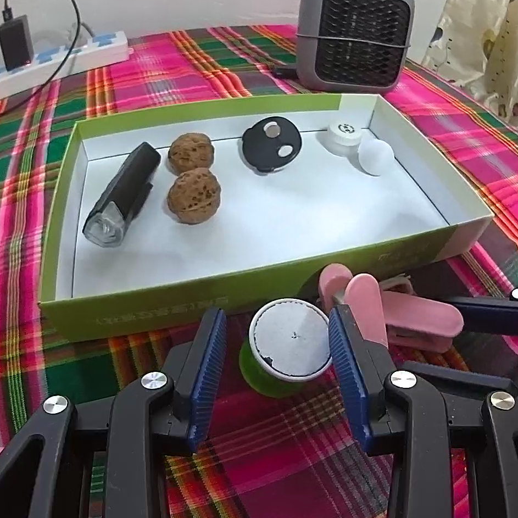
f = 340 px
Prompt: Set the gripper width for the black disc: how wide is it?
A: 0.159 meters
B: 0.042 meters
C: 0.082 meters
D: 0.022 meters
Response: B

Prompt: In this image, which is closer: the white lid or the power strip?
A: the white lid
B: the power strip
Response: A

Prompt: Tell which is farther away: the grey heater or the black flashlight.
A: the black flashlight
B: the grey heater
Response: B

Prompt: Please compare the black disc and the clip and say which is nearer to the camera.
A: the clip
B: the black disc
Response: A

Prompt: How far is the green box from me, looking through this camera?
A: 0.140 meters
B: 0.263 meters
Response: A

